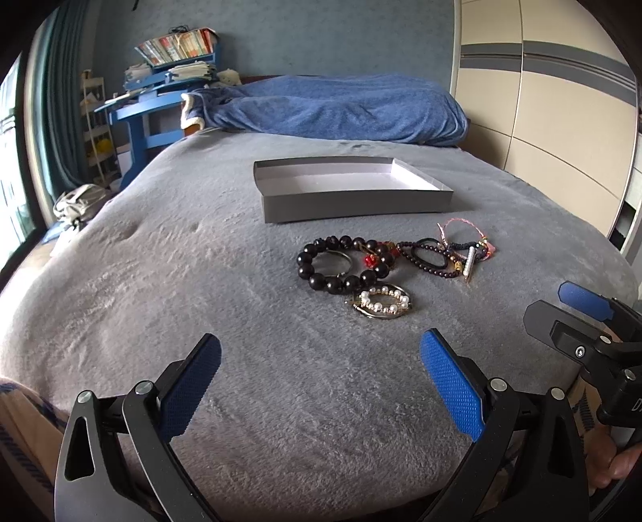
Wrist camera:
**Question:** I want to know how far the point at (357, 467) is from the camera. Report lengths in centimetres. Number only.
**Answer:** 9.4

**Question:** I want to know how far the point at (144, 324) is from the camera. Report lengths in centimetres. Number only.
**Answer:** 15.6

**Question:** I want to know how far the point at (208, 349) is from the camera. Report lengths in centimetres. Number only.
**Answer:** 9.6

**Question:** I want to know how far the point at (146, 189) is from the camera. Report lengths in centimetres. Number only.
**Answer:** 37.4

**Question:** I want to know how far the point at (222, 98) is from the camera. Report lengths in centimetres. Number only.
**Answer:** 93.9

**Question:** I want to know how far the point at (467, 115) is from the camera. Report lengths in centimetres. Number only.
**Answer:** 146.8

